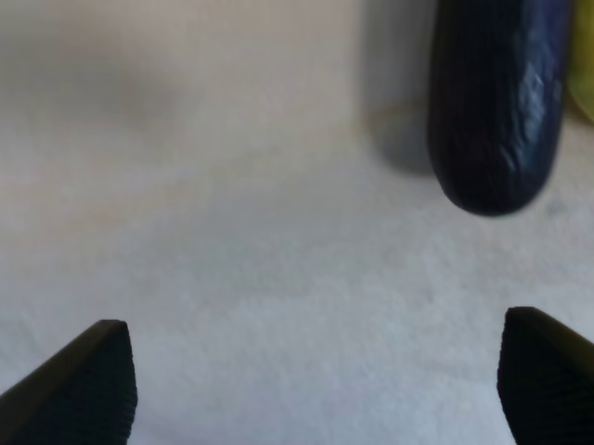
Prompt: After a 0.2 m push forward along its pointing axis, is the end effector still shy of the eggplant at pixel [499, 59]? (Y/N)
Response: N

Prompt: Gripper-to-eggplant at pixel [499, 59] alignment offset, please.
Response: 0.056 m to the right / 0.050 m up

